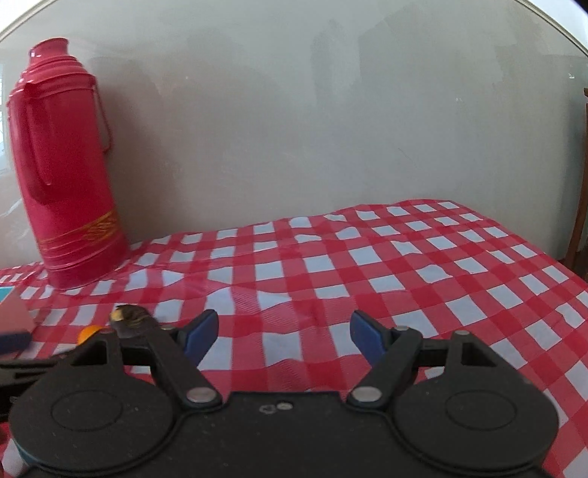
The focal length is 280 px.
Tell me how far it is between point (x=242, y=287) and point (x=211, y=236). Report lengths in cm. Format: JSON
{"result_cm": 16.9}
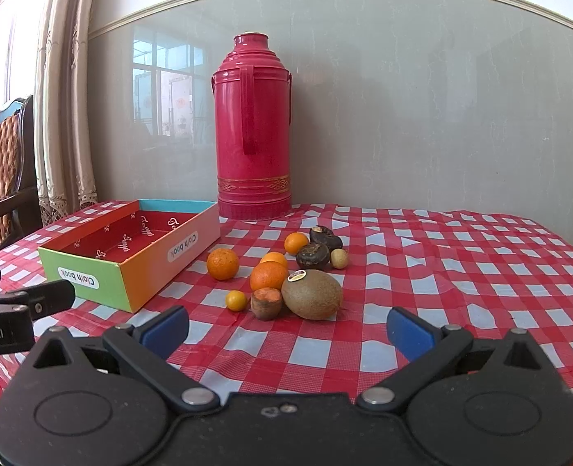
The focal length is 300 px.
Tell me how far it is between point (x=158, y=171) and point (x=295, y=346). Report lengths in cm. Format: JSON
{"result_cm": 65.7}
